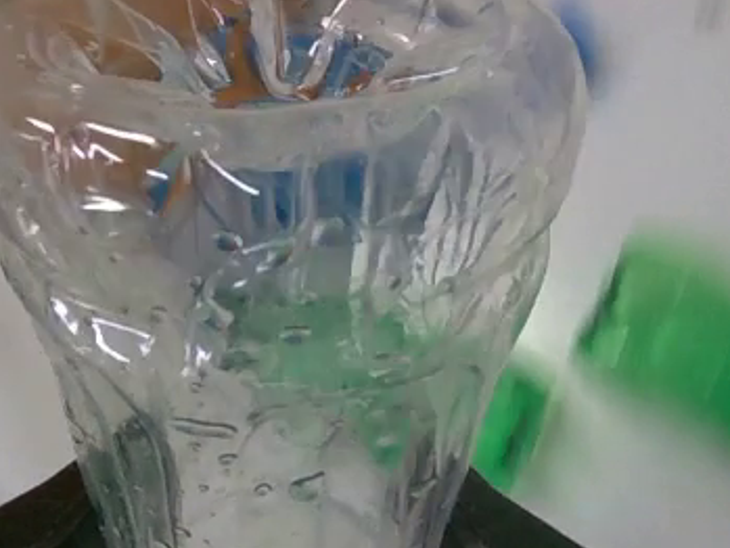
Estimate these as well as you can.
Q: depth of point (578, 463)
A: Around 34.6 cm
Q: Which is nearer to the camera, would you say: point (697, 153) or point (461, 521)?
A: Point (461, 521)
Q: depth from camera for point (574, 59)
A: Around 37.4 cm
Q: How far does point (718, 484) lie from the point of view of this shot?
A: Around 32.7 cm
Q: What depth would a depth sensor at the camera report for point (513, 387)?
A: Around 32.1 cm
Q: Straight-line distance, point (574, 59) to point (578, 463)?
A: Around 17.6 cm
Q: Camera distance of point (701, 220)?
A: Around 34.7 cm
